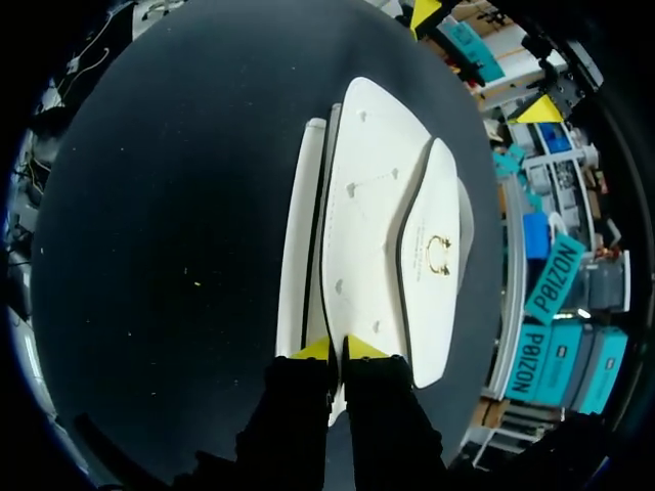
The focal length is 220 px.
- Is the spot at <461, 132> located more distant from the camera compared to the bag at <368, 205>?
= yes
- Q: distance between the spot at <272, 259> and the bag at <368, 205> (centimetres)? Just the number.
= 6.6
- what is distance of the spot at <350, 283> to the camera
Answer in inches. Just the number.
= 4.2
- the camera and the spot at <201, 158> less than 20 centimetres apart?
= yes
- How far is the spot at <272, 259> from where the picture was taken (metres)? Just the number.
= 0.130
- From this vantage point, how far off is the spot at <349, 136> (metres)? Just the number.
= 0.104
